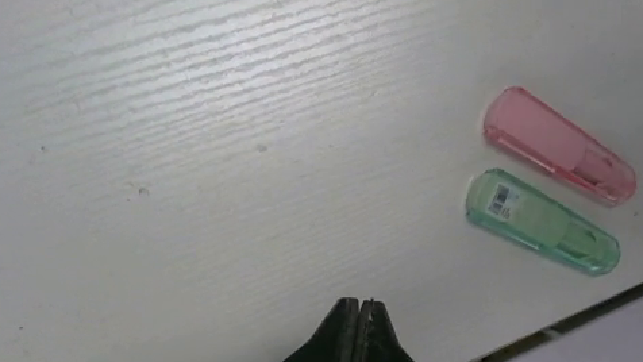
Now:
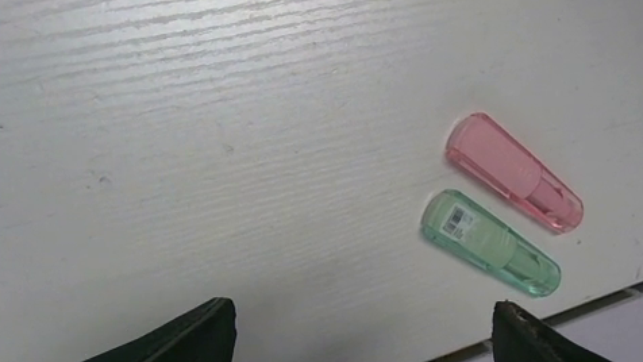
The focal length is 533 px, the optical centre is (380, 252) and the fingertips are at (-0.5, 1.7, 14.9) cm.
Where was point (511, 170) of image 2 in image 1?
[554, 144]
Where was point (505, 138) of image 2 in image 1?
[545, 110]
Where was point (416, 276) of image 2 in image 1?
[466, 263]
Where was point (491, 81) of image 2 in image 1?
[523, 55]
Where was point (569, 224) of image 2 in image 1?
[623, 195]
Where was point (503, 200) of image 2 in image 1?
[549, 175]
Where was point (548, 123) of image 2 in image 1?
[588, 92]
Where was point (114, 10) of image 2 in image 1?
[141, 23]
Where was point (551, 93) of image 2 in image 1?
[588, 61]
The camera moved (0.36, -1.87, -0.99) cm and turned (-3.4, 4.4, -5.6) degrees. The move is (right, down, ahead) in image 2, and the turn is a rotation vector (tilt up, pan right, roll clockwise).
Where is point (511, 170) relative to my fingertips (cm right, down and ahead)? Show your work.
Same point in image 1: (554, 144)
Lens distortion: small
Without the rotation = (554, 144) rotated by (3.4, -4.4, 5.6) degrees = (523, 129)
Disparity in y = 129 - 170 = -41 px
Pixels from centre = 129 - 252 = -123 px
Depth = (focal length × move down - pixels from centre × move ahead) / disparity = (533 × (-1.87) - (-123) × (-0.99)) / (-41) = (-996.71 - 121.77) / (-41) = -1118.48 / (-41) = 27.3 cm
Right of the camera = (x - centre x) × depth / focal length = (511 - 380) × 27.3 / 533 = 6.7 cm
Down from the camera = (y - centre y) × depth / focal length = (170 - 252) × 27.3 / 533 = -4.2 cm
From the fingertips = (right, down, depth) - fingertips = (6.7, -4.2, 27.3) - (-0.5, 1.7, 14.9) = (7.2, -5.9, 12.4) cm
Is that point where the fingertips would close? no
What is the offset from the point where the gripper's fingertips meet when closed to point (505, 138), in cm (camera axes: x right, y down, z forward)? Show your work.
Same point in image 1: (545, 110)
Lens distortion: small
Without the rotation = (545, 110) rotated by (3.4, -4.4, 5.6) degrees = (518, 94)
Disparity in y = 94 - 138 = -44 px
Pixels from centre = 94 - 252 = -158 px
Depth = (focal length × move down - pixels from centre × move ahead) / disparity = (533 × (-1.87) - (-158) × (-0.99)) / (-44) = (-996.71 - 156.42) / (-44) = -1153.13 / (-44) = 26.2 cm
Right of the camera = (x - centre x) × depth / focal length = (505 - 380) × 26.2 / 533 = 6.1 cm
Down from the camera = (y - centre y) × depth / focal length = (138 - 252) × 26.2 / 533 = -5.6 cm
From the fingertips = (right, down, depth) - fingertips = (6.1, -5.6, 26.2) - (-0.5, 1.7, 14.9) = (6.6, -7.3, 11.3) cm
Is that point where the fingertips would close? no
